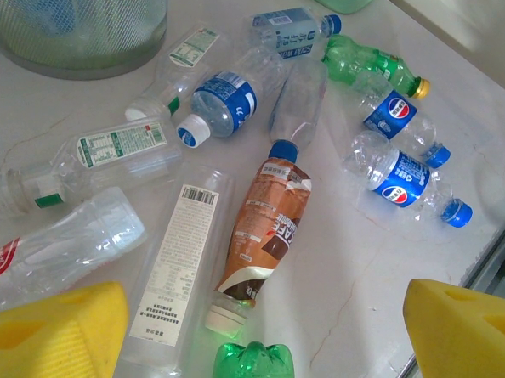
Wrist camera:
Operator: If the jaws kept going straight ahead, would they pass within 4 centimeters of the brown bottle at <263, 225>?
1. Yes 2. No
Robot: 2
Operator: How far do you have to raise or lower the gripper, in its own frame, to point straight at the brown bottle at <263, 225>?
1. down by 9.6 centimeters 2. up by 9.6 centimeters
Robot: 1
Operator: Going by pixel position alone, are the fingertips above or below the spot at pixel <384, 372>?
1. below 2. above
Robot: 2
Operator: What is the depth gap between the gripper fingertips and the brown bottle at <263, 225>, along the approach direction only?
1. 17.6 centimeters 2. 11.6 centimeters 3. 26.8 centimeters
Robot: 1
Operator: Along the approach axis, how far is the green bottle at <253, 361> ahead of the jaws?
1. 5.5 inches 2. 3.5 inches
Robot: 2
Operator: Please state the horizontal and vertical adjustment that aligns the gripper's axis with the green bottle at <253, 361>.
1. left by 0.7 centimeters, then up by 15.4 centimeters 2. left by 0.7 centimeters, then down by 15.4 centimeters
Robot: 2
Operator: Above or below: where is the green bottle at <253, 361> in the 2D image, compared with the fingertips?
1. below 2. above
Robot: 1
